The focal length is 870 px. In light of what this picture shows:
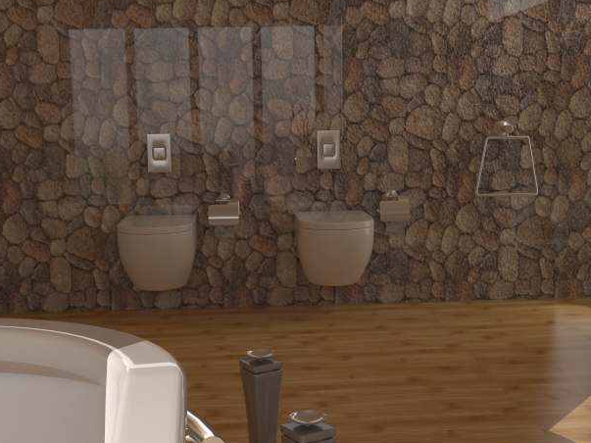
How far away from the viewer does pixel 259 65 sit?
448cm

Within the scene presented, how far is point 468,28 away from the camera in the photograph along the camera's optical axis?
4.53m

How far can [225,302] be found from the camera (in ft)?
15.2

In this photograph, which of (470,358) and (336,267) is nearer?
(470,358)

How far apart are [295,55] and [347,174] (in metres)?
0.67

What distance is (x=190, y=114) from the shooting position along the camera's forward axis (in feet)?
14.7

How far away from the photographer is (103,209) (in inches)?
178

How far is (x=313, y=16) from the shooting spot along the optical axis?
14.7ft

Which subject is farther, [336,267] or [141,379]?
[336,267]

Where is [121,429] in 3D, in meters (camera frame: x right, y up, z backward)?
(-0.21, -0.25, -1.05)

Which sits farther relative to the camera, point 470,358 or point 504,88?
point 504,88

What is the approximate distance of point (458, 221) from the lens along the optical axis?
465 centimetres

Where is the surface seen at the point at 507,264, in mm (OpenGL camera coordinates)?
(1137, -230, -4695)

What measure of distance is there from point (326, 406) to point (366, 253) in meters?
1.27

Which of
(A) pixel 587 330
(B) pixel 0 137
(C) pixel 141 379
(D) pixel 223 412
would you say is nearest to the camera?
(C) pixel 141 379

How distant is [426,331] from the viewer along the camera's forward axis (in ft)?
13.4

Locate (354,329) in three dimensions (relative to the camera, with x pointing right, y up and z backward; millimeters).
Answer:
(280, -517, -4143)

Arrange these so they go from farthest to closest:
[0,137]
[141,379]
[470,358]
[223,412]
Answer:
[0,137] → [470,358] → [223,412] → [141,379]

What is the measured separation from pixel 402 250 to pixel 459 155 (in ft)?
1.91

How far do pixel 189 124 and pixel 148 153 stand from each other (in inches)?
10.2

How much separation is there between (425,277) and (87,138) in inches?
75.9

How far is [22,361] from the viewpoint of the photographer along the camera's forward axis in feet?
4.63

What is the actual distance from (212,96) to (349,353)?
1568 mm
